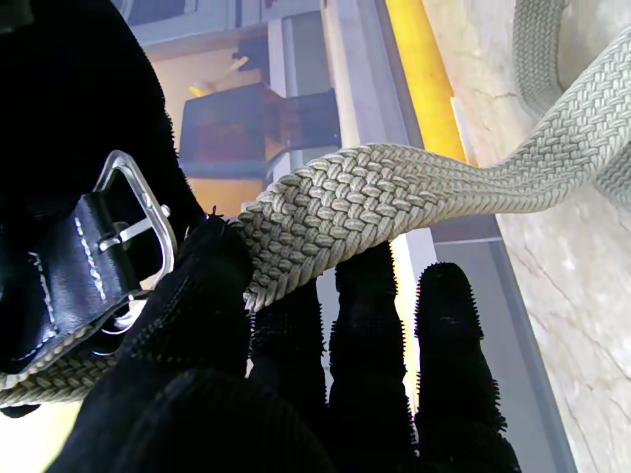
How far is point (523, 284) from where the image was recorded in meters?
0.421

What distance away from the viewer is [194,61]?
65.3 cm

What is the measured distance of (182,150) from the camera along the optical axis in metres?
0.559

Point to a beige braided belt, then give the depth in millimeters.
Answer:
[377,197], 112 millimeters

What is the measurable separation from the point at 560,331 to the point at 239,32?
68.2 centimetres

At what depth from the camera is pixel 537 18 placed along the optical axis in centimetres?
29.6

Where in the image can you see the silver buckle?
[145, 202]

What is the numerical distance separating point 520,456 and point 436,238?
9.72 inches

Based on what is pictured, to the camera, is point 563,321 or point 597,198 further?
point 563,321

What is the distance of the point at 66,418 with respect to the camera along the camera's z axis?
0.390m

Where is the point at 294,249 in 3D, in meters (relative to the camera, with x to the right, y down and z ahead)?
(-0.007, 0.004, 0.109)

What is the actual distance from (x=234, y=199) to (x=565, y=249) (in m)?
0.385

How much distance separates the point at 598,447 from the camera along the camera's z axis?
0.316 meters

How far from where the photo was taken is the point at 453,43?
52.7 cm

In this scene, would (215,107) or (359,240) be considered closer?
(359,240)

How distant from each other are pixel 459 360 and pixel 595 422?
30.8 cm

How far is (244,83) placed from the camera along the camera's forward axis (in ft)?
2.011

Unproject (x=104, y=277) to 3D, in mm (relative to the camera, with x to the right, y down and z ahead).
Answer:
(-68, 13, 110)
